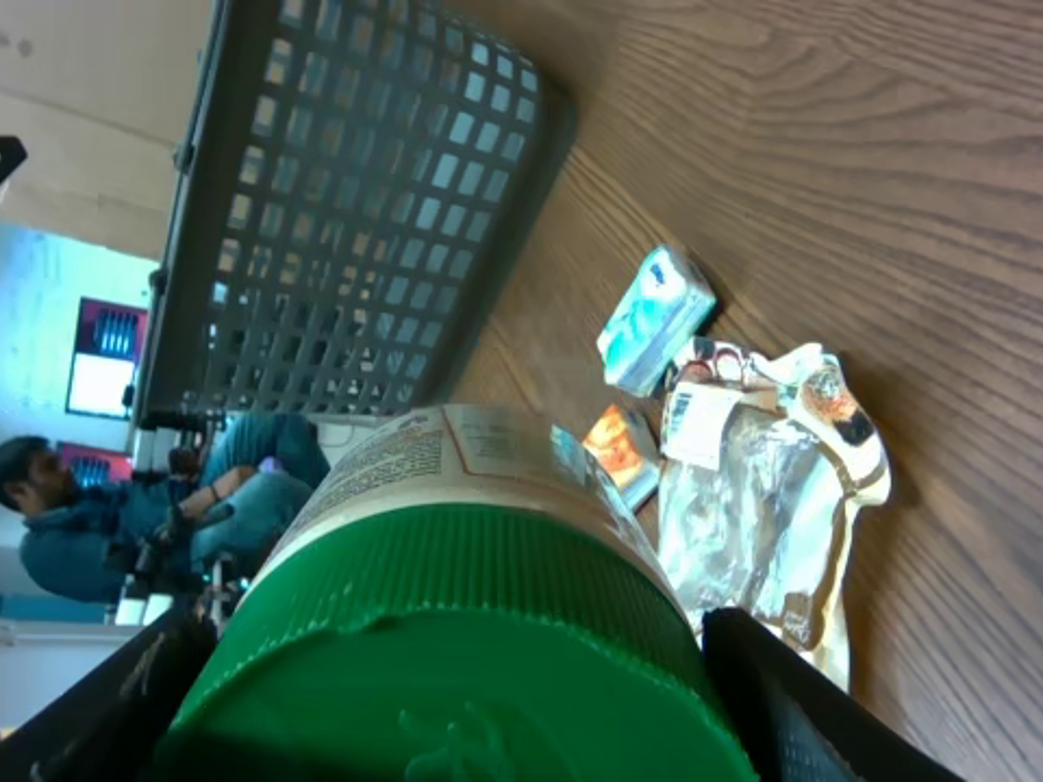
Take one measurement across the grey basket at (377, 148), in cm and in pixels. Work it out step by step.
Physical size ≈ 27.3 cm
Edge pixels: (178, 192), (516, 254)
Size in the image = √((516 − 178)² + (254 − 192)²) = 344 px
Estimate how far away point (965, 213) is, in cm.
27.8
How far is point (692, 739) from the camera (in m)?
0.07
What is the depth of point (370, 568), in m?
0.07
